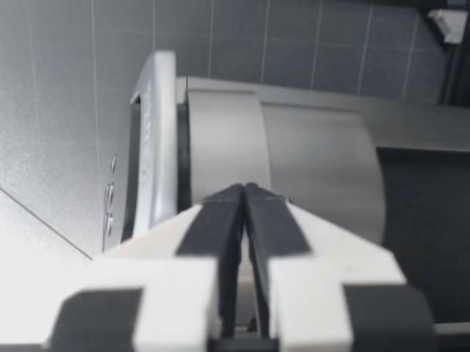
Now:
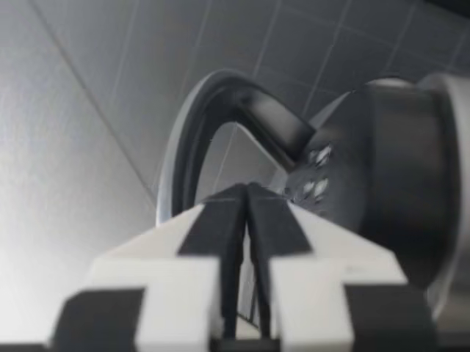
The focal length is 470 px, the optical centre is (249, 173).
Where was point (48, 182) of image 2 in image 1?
out of view
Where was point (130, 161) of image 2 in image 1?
[20, 203]
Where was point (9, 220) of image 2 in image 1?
out of view
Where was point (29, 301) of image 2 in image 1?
out of view
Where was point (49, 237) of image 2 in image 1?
out of view
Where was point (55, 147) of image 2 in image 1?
out of view
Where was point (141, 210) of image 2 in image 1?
[47, 240]
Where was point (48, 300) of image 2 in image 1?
out of view
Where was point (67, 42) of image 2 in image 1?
out of view
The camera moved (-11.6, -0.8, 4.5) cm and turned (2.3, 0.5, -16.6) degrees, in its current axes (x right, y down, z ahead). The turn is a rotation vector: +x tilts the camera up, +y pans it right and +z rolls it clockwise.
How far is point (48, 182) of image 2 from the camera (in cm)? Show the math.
In image 1: out of view, so can't triangulate
Estimated depth ≈ 37.8 cm
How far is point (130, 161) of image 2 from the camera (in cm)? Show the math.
In image 1: (20, 203)
Lens distortion: small
With the camera's turn undone = (20, 203) rotated by (-2.3, -0.5, 16.6) degrees = (13, 154)
Parallax in x = 13 - 130 = -117 px
Pixels from centre = 13 - 249 = -236 px
Depth = (focal length · move right - pixels from centre · move ahead) / parallax = (470 · (-11.6) - (-236) · 4.5) / (-117) = (-5452 - (-1062)) / (-117) = -4390 / (-117) = 37.5 cm
